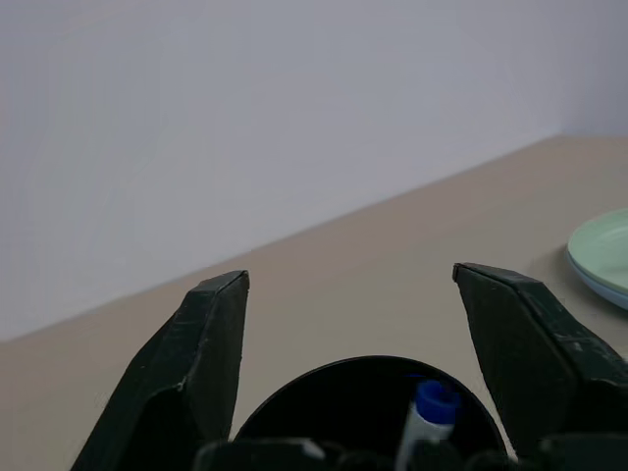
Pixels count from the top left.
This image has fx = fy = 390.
### So how far away from us is pixel column 80, row 293 in this picture?
57.5 centimetres.

### Which of pixel column 138, row 152 or pixel column 230, row 369 is the shorter distance from the camera?
Pixel column 230, row 369.

### What depth does the camera see pixel column 595, row 299 at?
31.4 centimetres.

### As seen in the photo, which lies farther from the camera: pixel column 601, row 351 or pixel column 275, row 234?
Pixel column 275, row 234.

### What's the as-the-crow-flies distance from pixel column 595, row 299 to pixel column 80, row 293?
63.6 centimetres.

